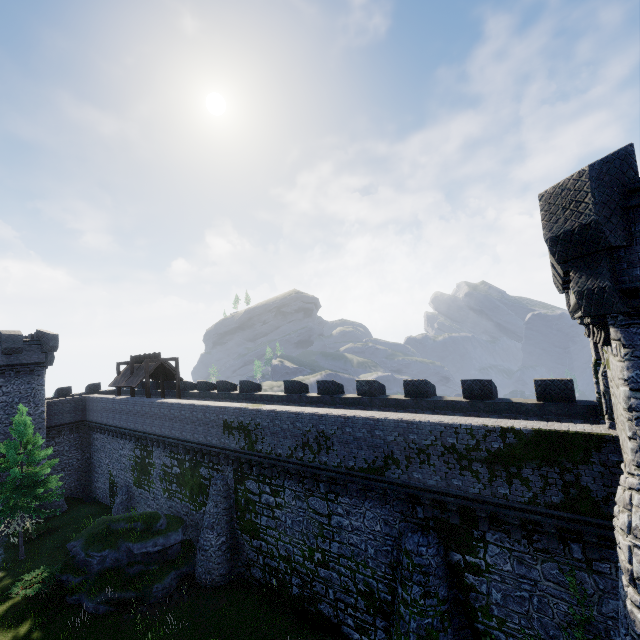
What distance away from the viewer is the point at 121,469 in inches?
1186

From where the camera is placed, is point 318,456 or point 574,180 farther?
point 318,456

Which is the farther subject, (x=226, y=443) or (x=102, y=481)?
(x=102, y=481)

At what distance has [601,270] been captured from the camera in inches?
275

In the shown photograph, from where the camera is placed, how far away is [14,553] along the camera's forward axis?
23766 mm

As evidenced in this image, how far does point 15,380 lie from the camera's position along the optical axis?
2920 cm

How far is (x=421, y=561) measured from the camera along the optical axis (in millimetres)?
12102

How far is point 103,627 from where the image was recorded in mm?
16406

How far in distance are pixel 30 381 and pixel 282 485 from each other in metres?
28.2

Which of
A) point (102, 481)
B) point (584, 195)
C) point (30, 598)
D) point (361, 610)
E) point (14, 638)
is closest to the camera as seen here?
point (584, 195)

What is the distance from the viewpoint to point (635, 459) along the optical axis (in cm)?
722

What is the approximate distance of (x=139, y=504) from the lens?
91.4 ft

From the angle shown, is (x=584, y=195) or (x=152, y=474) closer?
(x=584, y=195)

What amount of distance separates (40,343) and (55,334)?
1438mm

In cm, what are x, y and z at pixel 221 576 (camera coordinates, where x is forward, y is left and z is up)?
(1894, 583, -1518)

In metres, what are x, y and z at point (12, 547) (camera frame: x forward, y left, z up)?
(24.59, 23.63, -17.48)

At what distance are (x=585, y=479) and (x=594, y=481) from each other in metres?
0.20

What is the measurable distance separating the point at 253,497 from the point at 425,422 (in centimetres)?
1232

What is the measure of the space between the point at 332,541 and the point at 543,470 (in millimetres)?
10382

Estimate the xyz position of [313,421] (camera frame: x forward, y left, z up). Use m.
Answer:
(15.73, 0.32, -4.99)

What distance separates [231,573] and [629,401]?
22.0m

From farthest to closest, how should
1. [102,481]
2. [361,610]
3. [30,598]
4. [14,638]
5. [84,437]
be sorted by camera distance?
[84,437], [102,481], [30,598], [14,638], [361,610]

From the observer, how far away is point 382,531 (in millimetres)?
14000
